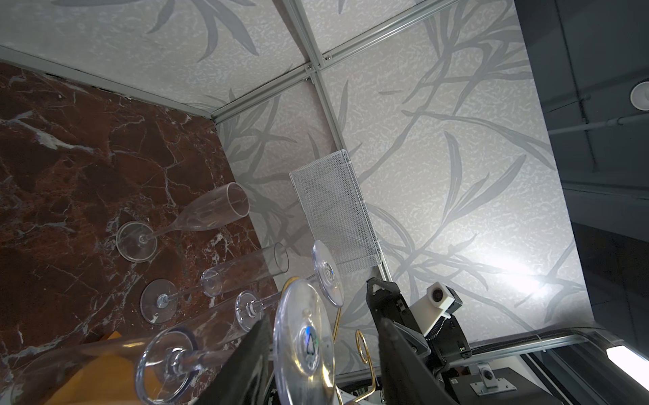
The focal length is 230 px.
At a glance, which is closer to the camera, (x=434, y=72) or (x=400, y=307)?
(x=400, y=307)

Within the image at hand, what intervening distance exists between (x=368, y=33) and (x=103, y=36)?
62.3 centimetres

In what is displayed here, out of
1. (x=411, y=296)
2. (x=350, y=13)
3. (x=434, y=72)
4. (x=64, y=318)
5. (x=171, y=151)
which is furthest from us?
(x=411, y=296)

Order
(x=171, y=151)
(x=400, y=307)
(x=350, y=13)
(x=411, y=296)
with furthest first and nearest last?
(x=411, y=296)
(x=350, y=13)
(x=171, y=151)
(x=400, y=307)

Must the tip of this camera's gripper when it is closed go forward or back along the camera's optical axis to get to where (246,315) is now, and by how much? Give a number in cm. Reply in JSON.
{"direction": "forward", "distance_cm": 16.4}

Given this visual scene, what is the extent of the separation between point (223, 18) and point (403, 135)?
0.55 meters

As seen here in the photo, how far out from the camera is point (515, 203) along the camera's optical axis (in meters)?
0.71

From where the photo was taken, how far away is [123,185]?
406 mm

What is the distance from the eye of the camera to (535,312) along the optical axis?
74.9 centimetres

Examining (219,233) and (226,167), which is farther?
(226,167)

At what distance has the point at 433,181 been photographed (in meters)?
0.74

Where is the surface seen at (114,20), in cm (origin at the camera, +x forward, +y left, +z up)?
(36.2, 33.3, 27.0)

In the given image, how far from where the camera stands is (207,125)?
0.70m

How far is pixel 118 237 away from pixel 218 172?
340 millimetres

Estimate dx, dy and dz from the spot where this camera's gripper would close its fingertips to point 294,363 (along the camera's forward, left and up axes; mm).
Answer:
(17, 14, -23)

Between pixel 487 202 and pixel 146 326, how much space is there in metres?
0.90

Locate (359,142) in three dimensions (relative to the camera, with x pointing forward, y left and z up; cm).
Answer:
(75.8, -12.1, 18.3)

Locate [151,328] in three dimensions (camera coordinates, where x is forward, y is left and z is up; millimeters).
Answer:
(377, 285, -197)

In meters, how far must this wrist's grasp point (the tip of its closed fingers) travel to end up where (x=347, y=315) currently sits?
0.85

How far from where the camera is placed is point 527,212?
2.321 feet

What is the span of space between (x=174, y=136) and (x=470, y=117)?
32.74 inches

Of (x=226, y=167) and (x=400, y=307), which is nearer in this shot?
(x=400, y=307)

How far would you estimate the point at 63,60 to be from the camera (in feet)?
1.27

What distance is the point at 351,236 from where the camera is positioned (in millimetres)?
768

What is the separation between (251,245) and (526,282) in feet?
2.95

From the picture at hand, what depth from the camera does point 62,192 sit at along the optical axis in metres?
0.32

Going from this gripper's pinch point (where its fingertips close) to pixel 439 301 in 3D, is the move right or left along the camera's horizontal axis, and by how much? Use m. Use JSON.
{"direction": "right", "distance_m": 0.196}
